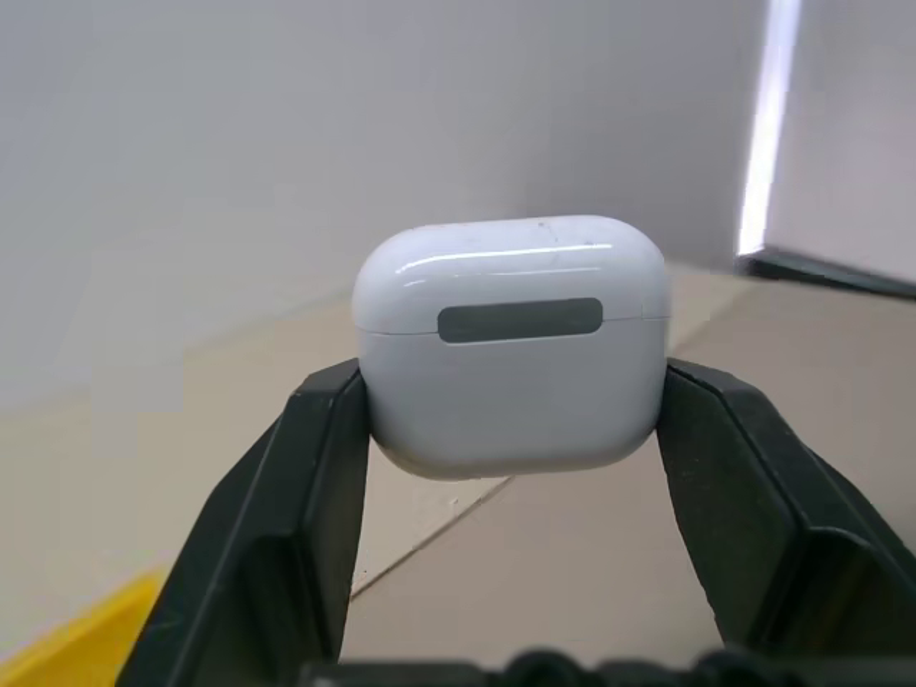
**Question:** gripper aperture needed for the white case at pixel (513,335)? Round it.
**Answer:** Maybe 5 cm.

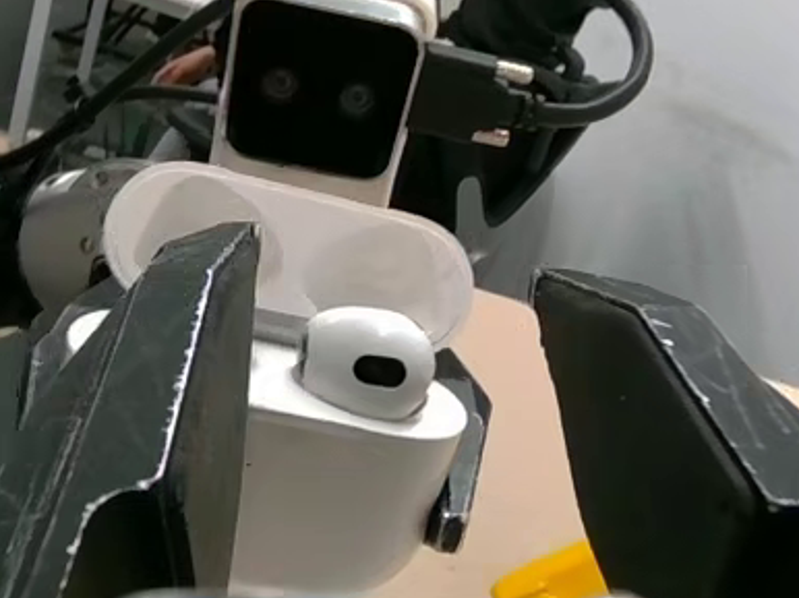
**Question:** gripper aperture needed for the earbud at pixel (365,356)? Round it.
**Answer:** Maybe 2 cm.

